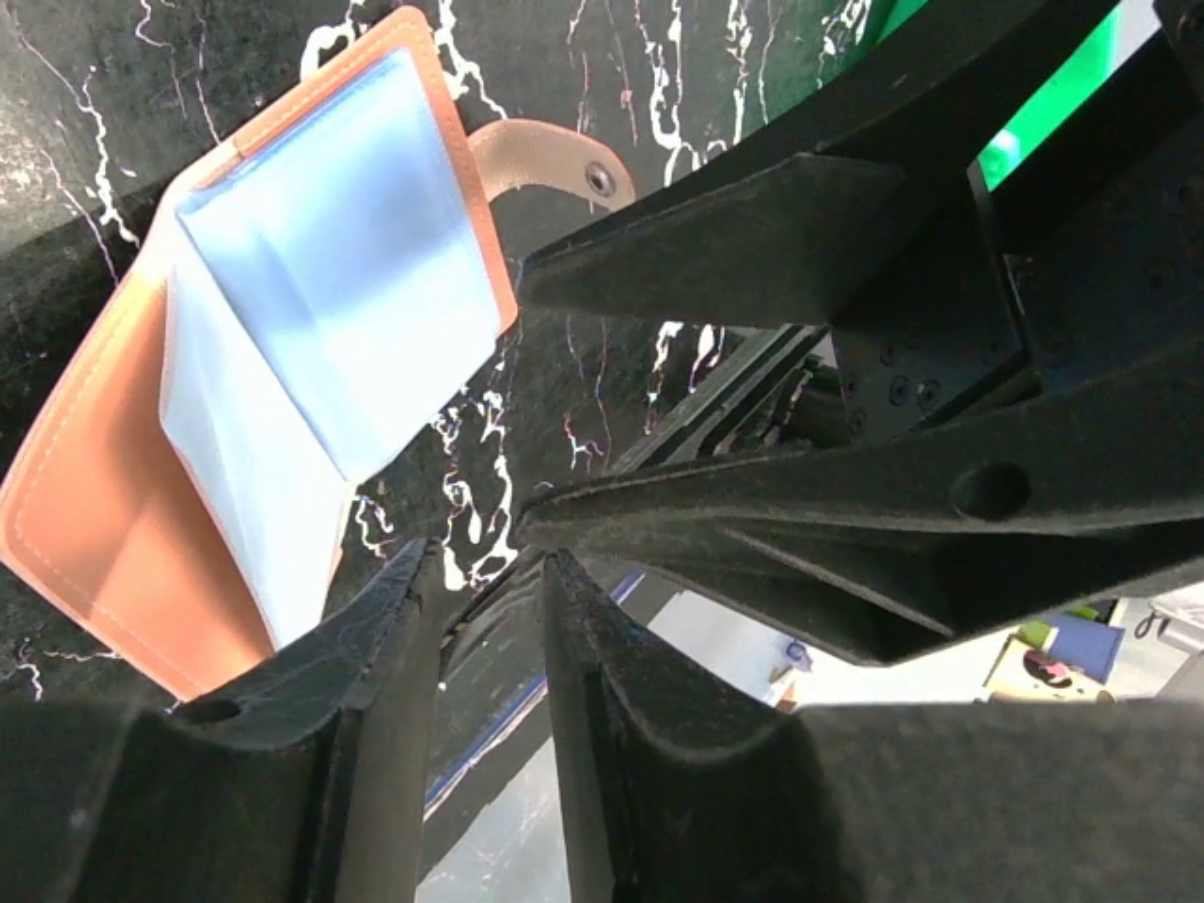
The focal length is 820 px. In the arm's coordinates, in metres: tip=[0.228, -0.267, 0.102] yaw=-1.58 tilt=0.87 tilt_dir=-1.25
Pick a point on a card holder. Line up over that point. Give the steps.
Card holder: at (190, 516)
Going straight down, the gripper lands at: (258, 415)
Gap right in the picture ~ -0.024 m
Gap up in the picture ~ -0.011 m
Picture right, in the arm's axes = (cos(yaw), sin(yaw)) = (cos(-1.58), sin(-1.58)) = (-0.009, -1.000)
Picture up, in the arm's axes = (-sin(yaw), cos(yaw)) = (1.000, -0.009)
Move = gap right * picture right + gap up * picture up = -0.024 * (-0.009, -1.000) + (-0.011) * (1.000, -0.009) = (-0.011, 0.024) m
Target = tip + move = (0.228, -0.267) + (-0.011, 0.024) = (0.217, -0.243) m
Distance to move = sqrt((-0.011)**2 + 0.024**2) = 0.026 m
Lined up before the move (within 0.02 m)? 0.026 >= 0.02, so no
